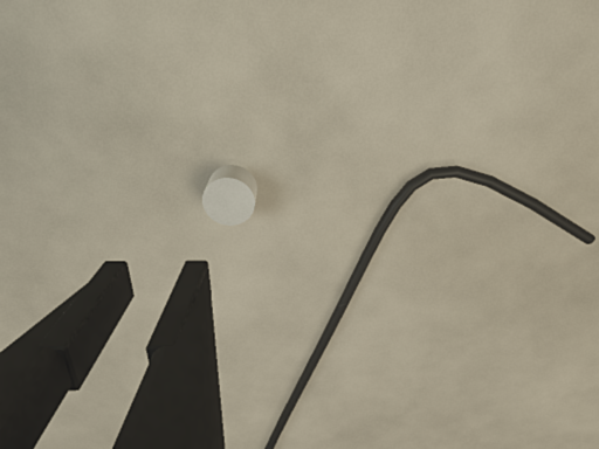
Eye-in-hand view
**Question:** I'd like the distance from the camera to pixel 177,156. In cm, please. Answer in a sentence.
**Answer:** Pixel 177,156 lies at roughly 18.9 centimeters from the camera.

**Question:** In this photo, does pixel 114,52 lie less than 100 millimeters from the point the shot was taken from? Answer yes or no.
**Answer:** no

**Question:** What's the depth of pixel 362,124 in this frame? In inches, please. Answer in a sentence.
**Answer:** The distance from the camera to pixel 362,124 is 7.3 inches.

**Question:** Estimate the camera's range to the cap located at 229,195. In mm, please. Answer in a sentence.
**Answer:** The camera is separated from the cap located at 229,195 by 181 millimeters.

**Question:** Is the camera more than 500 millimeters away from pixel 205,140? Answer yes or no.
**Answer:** no

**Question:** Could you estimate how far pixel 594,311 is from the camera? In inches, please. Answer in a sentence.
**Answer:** Pixel 594,311 sits 9.4 inches from the camera.

